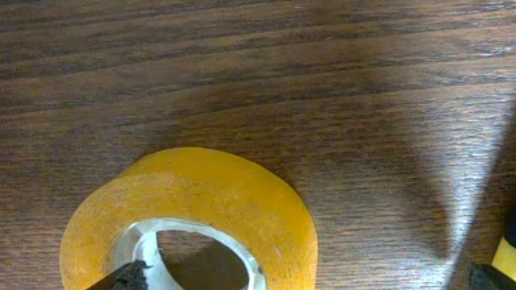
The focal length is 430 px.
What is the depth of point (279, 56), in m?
0.096
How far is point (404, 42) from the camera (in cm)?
9.4
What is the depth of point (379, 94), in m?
0.097
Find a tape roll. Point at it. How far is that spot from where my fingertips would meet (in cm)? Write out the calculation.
Where the fingertips would meet: at (309, 284), depth ≈ 9.5 cm
Tape roll: at (196, 190), depth ≈ 8.9 cm
Ahead = object depth − fingertip depth = 8.9 − 9.5 = -0.6 cm
Right of the fingertips ≈ -2.3 cm
Down from the fingertips ≈ -2.2 cm
Straight-line distance = √(ahead² + right² + down²) = √((-0.6)² + (-2.3)² + (-2.2)²) = 3.2 cm
